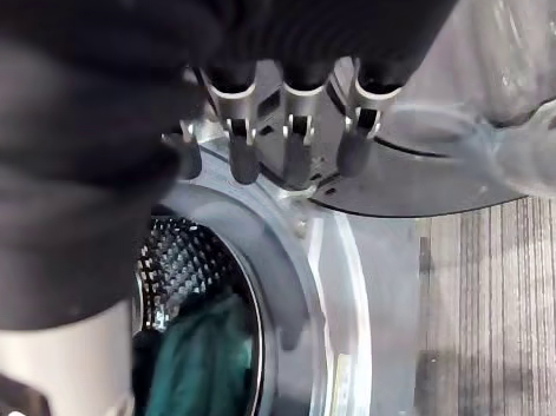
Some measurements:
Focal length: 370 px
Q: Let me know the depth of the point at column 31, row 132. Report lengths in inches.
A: 2.3 inches
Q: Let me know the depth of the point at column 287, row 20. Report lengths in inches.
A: 3.0 inches
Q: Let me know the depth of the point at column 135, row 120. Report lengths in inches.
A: 2.6 inches
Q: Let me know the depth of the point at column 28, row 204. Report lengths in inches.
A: 2.5 inches
